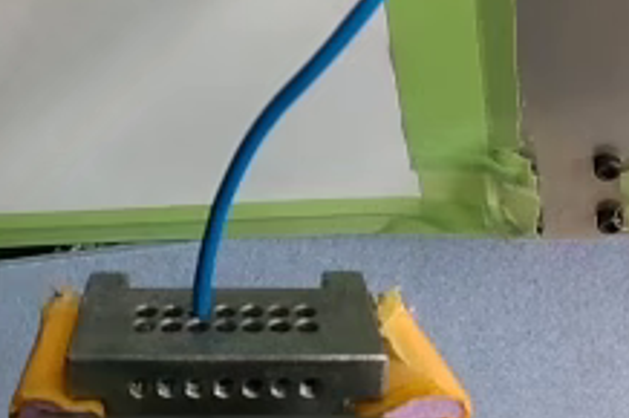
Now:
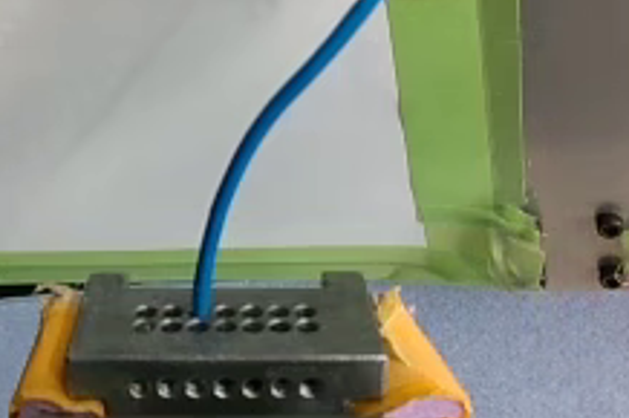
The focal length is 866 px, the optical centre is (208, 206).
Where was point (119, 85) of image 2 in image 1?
[103, 33]
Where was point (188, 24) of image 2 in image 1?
out of view
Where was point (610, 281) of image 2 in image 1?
[608, 226]
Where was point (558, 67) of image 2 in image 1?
[553, 1]
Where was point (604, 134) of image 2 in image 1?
[601, 70]
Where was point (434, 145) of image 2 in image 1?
[426, 88]
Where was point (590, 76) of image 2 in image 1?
[586, 9]
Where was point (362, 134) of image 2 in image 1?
[352, 78]
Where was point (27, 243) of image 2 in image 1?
[15, 204]
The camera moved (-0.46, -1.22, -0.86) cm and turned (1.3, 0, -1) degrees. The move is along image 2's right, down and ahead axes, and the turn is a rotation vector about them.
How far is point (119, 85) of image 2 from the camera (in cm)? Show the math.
In image 1: (103, 33)
Lens distortion: small
With the camera's turn undone = (103, 33) rotated by (-1.3, 0, 1) degrees = (106, 52)
Parallax in y = 52 − 85 = -33 px
Pixels from centre = 52 − 206 = -154 px
Depth = (focal length × move down − pixels from centre × move ahead) ÷ parallax = (866 × (-1.22) − (-154) × (-0.86)) ÷ (-33) = (-1056.52 − 132.44) ÷ (-33) = -1188.96 ÷ (-33) = 36.0 cm
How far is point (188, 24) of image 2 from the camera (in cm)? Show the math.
In image 1: out of view, so can't triangulate
Depth ≈ 33.8 cm
